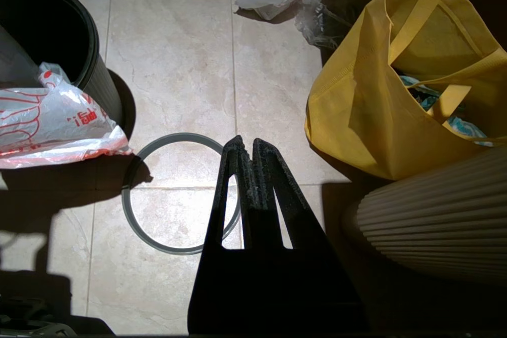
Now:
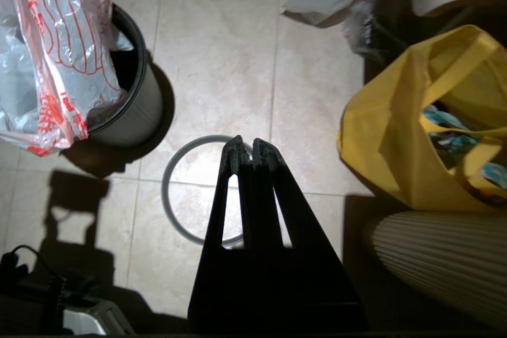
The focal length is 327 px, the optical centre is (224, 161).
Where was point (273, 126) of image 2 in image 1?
[238, 120]
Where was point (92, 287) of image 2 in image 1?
[42, 316]
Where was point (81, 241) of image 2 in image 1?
[30, 267]
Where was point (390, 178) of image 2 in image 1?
[364, 152]
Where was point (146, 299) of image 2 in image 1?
[111, 327]
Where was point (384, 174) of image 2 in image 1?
[357, 149]
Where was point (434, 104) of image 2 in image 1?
[394, 65]
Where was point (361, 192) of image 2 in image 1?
[336, 178]
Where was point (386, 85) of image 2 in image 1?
[347, 55]
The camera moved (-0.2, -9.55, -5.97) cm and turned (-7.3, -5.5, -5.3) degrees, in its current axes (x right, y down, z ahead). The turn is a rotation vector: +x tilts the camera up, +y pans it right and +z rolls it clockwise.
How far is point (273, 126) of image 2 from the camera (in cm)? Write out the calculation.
Match in image 1: (238, 120)
Lens distortion: small
Corrected for the turn = (238, 120) rotated by (7.3, 5.5, 5.3) degrees = (276, 79)
Disparity in y = 79 - 126 = -47 px
Pixels from centre = 79 - 161 = -82 px
Depth = (focal length · move down - pixels from centre · move ahead) / disparity = (327 · (-9.55) - (-82) · (-5.97)) / (-47) = (-3122.85 - 489.54) / (-47) = -3612.39 / (-47) = 76.9 cm
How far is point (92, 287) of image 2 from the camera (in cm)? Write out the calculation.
Match in image 1: (42, 316)
Lens distortion: small
Corrected for the turn = (42, 316) rotated by (7.3, 5.5, 5.3) degrees = (78, 248)
Disparity in y = 248 - 287 = -39 px
Pixels from centre = 248 - 161 = 87 px
Depth = (focal length · move down - pixels from centre · move ahead) / disparity = (327 · (-9.55) - 87 · (-5.97)) / (-39) = (-3122.85 - (-519.39)) / (-39) = -2603.46 / (-39) = 66.8 cm
